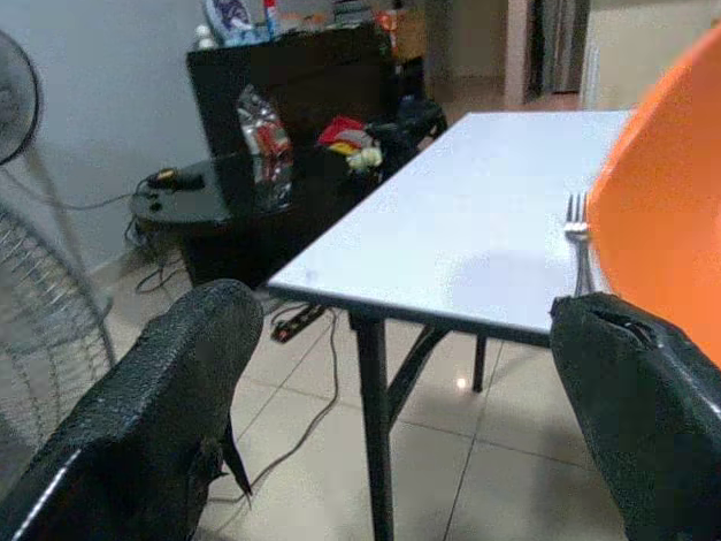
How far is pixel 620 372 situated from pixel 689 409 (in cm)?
1.4

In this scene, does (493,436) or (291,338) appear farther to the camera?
(291,338)

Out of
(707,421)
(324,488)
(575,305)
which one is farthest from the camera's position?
(324,488)

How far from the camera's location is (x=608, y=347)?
0.078m

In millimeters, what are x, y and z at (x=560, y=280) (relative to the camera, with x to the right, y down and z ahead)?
(165, 8, 384)

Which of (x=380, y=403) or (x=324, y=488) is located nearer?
(x=380, y=403)

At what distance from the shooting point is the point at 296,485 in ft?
3.003

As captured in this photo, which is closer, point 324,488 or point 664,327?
point 664,327

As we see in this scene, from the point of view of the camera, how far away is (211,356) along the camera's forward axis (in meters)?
0.076

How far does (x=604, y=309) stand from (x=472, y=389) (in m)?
1.035

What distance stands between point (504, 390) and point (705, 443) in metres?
1.053

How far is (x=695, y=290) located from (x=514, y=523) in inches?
29.90

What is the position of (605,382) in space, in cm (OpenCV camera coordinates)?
(4.2, 1.9, 7.9)

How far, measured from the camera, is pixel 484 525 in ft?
2.704

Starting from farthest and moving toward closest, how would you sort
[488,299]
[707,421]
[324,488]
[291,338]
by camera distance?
[291,338] → [324,488] → [488,299] → [707,421]

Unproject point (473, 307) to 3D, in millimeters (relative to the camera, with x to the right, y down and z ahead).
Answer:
(91, 30, 377)

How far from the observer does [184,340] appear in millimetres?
71

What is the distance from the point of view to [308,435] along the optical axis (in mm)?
1006

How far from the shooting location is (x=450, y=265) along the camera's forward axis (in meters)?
0.444

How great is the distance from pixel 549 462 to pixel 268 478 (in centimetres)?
54.9

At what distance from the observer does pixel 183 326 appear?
0.075 m

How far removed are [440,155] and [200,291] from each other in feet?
2.256

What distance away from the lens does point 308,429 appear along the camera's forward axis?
1018mm
